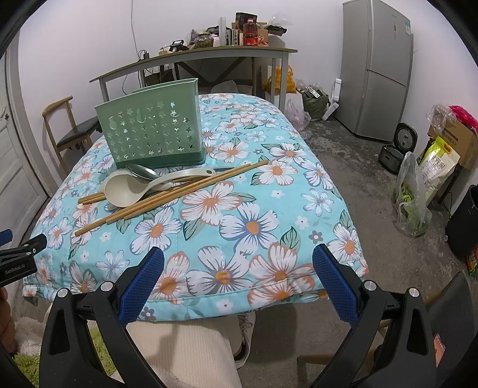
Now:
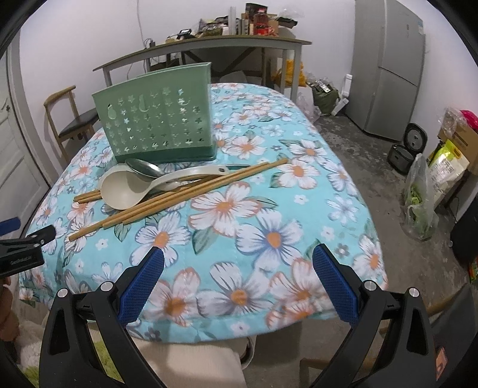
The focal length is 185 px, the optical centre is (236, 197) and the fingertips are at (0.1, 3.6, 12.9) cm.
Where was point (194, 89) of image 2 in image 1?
[184, 102]
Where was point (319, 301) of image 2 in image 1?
[297, 283]
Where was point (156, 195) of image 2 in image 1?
[153, 194]
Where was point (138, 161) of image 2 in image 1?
[137, 166]
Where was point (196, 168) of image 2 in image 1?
[187, 171]
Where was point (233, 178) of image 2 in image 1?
[219, 178]
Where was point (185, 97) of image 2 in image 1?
[177, 109]
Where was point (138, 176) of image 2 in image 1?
[137, 178]
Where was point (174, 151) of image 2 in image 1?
[168, 157]
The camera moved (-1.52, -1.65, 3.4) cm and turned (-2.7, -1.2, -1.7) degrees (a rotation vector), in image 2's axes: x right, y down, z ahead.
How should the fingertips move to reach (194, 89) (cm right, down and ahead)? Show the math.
In image 1: (184, 102)
Lens distortion: too large to triangulate
Depth ≈ 20.3 cm
Right of the camera ≈ -5.4 cm
Down from the camera ≈ -13.8 cm
From the fingertips = (right, down, depth) - fingertips = (-5.4, -13.8, 20.3) - (0.1, 3.6, 12.9) = (-5.5, -17.4, 7.4) cm
Between the fingers? no
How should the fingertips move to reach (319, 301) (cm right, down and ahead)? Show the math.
In image 1: (297, 283)
Lens distortion: too large to triangulate
Depth ≈ 15.0 cm
Right of the camera ≈ 8.4 cm
Down from the camera ≈ 10.5 cm
From the fingertips = (right, down, depth) - fingertips = (8.4, 10.5, 15.0) - (0.1, 3.6, 12.9) = (8.3, 6.9, 2.1) cm
Between the fingers? no
